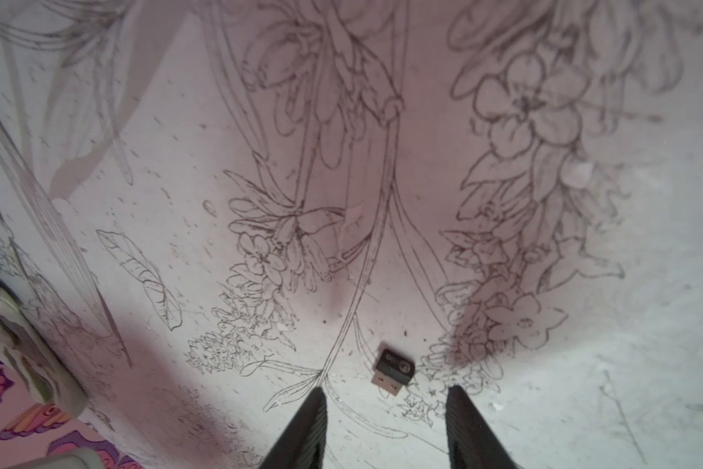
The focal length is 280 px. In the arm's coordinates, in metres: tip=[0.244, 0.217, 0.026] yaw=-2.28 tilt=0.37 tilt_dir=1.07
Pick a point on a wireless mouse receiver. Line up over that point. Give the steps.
Wireless mouse receiver: at (393, 372)
Where the gripper would land: (406, 353)
Gap right in the image ≈ -0.004 m
Gap up in the image ≈ -0.010 m
Image right, in the arm's axes = (cos(yaw), sin(yaw)) = (cos(-2.28), sin(-2.28)) = (-0.651, -0.759)
Image up, in the arm's axes = (-sin(yaw), cos(yaw)) = (0.759, -0.651)
Move = gap right * image right + gap up * image up = -0.004 * (-0.651, -0.759) + (-0.010) * (0.759, -0.651) = (-0.005, 0.010) m
Target = tip + move = (0.244, 0.217) + (-0.005, 0.010) = (0.239, 0.227) m
Distance to move = sqrt((-0.005)^2 + 0.010^2) = 0.011 m
Already lined up (within 0.02 m)? 0.011 < 0.02, so yes
